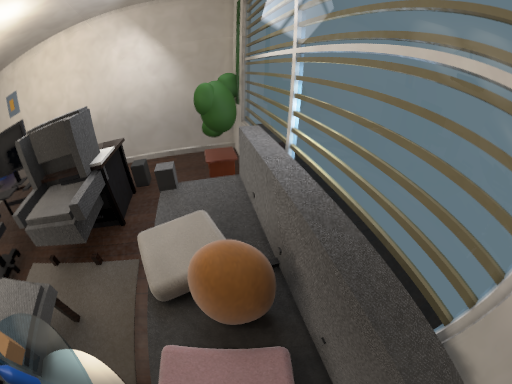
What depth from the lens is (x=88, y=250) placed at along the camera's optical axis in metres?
1.44

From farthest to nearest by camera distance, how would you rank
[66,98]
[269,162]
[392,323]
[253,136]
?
[66,98], [253,136], [269,162], [392,323]

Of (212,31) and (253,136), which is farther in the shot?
(212,31)

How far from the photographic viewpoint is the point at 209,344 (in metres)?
0.66

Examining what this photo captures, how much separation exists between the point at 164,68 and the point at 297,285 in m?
3.26

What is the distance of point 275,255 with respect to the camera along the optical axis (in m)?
1.08

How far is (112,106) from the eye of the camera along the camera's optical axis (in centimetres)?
245.5

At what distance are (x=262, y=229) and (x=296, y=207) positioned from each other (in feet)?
1.88

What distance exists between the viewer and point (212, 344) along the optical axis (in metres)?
0.67

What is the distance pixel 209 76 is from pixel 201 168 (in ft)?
4.89

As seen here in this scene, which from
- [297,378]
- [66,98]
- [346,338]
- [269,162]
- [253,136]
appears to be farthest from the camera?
[66,98]

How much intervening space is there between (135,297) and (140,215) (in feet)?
3.30

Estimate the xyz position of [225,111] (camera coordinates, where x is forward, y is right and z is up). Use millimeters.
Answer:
(1956, -321, 847)

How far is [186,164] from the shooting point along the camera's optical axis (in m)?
2.90

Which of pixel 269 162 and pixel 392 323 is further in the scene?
pixel 269 162

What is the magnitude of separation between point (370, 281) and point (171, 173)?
1.53 m

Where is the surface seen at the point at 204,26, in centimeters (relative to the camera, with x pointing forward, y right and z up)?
(221.4, -78.5, 252.1)

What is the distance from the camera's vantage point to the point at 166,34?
2116mm

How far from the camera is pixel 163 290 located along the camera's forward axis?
75.2 centimetres

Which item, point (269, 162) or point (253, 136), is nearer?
point (269, 162)

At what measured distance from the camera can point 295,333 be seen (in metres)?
0.72

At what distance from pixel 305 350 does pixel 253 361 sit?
265 mm

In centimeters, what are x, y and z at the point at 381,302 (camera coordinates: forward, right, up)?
(40.0, 33.6, -29.6)
